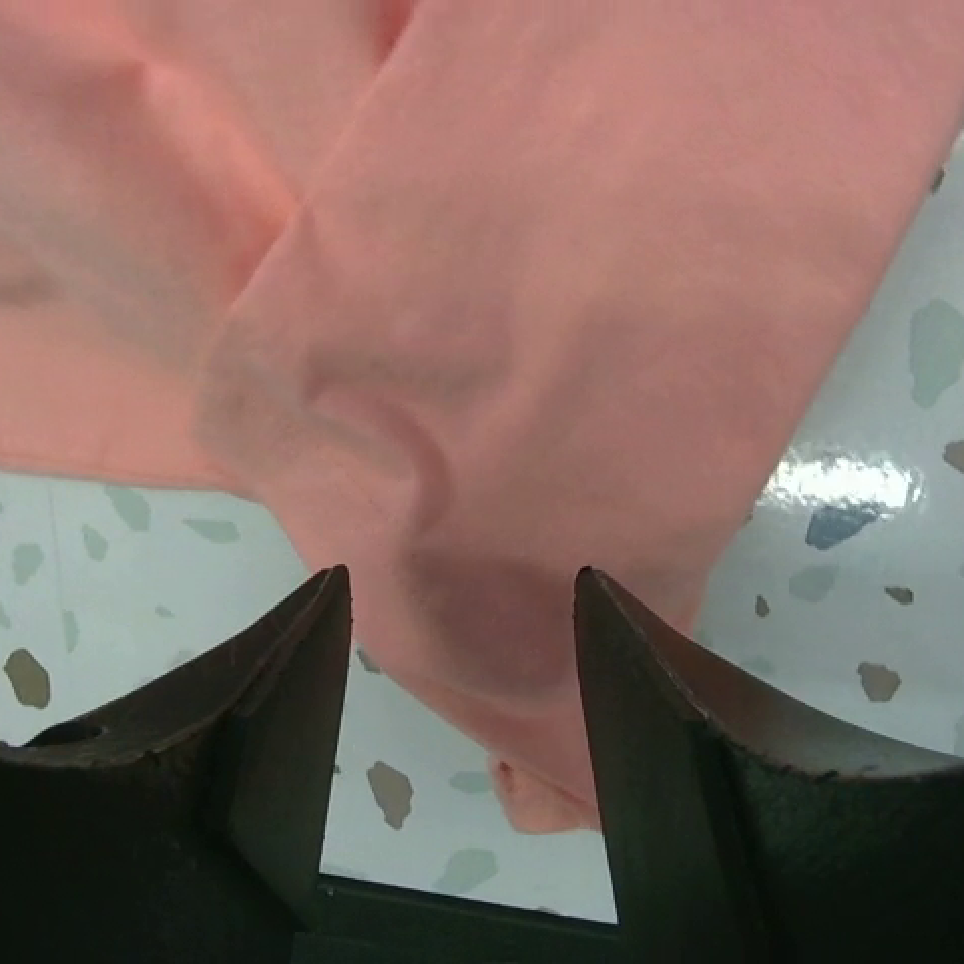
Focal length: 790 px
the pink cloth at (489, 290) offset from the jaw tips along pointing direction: 0.04 metres
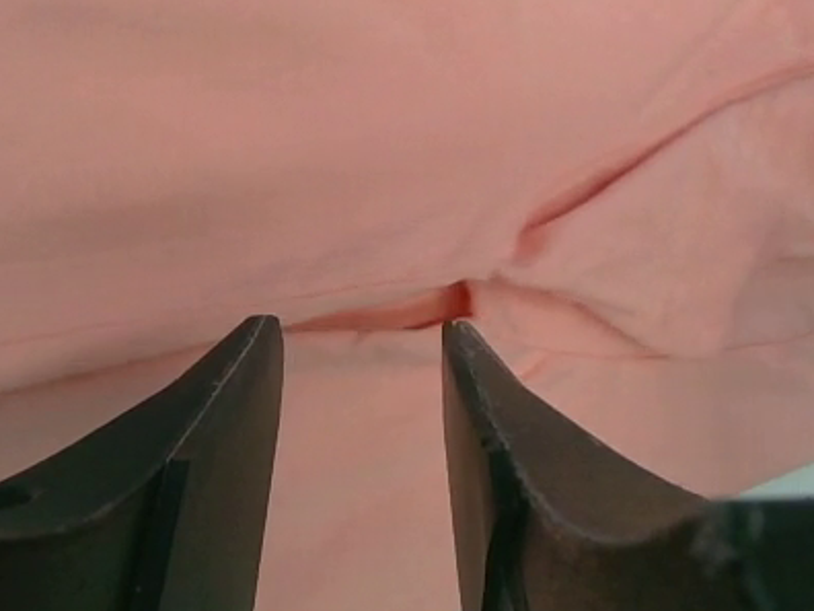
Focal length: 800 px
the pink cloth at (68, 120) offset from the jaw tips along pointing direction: 0.06 metres
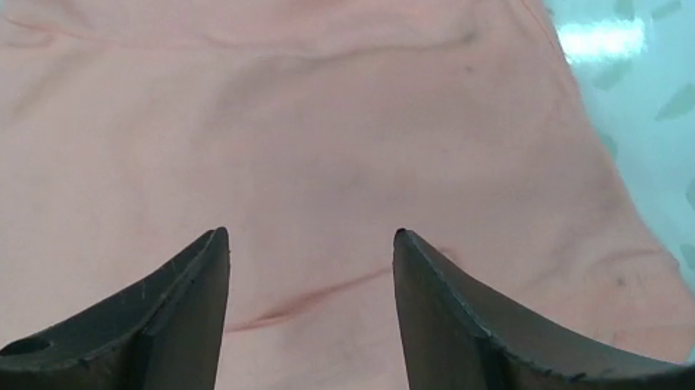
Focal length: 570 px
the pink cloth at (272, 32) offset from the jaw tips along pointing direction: 0.11 metres
